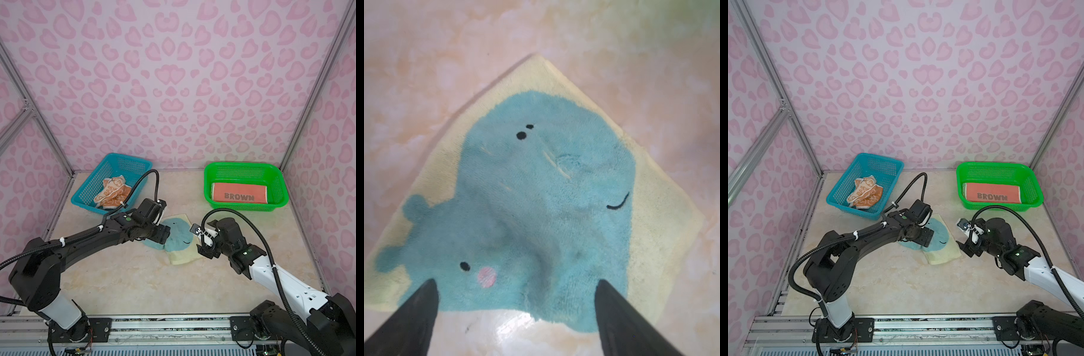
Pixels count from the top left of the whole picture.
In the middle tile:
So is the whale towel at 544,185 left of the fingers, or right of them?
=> right
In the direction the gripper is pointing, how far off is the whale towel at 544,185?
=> 72 mm
